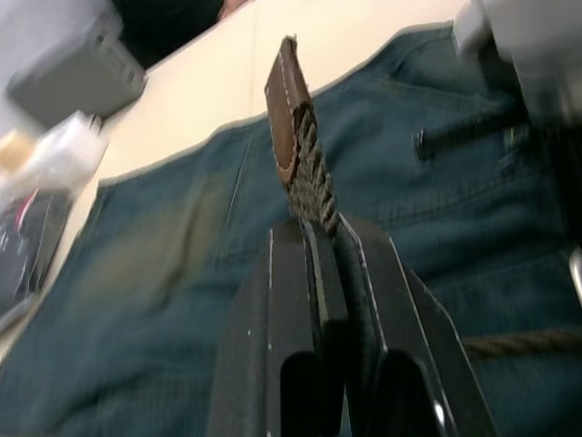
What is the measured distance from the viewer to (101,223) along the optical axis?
453mm

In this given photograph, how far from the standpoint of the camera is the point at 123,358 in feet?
0.894

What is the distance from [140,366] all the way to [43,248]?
0.283 metres

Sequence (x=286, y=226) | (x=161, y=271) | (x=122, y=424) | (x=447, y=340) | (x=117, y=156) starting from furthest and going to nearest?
(x=117, y=156) → (x=161, y=271) → (x=122, y=424) → (x=286, y=226) → (x=447, y=340)

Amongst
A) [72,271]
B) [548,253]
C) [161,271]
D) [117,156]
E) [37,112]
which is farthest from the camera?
[37,112]

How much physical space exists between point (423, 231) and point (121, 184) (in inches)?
15.17

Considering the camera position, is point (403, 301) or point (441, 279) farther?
point (441, 279)

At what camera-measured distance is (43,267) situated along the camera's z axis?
1.479 ft

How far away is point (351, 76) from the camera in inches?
14.45

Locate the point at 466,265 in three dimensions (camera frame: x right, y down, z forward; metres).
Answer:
(0.085, 0.022, 0.197)

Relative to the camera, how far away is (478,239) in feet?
0.658

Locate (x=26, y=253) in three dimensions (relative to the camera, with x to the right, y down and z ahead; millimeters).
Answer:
(-289, 38, 445)

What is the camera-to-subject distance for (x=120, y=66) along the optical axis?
2.177 feet

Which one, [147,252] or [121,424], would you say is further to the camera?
[147,252]

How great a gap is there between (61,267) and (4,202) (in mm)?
235

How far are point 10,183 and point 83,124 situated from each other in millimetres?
132

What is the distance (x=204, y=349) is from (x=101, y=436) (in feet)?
0.249

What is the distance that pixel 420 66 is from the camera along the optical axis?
1.033ft

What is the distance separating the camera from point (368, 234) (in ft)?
0.247

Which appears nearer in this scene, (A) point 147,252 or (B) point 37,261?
(A) point 147,252

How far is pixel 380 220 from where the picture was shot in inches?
9.76

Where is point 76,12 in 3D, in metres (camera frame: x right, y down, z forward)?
(-0.466, -0.449, 0.892)

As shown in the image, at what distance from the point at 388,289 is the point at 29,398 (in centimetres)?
35.7
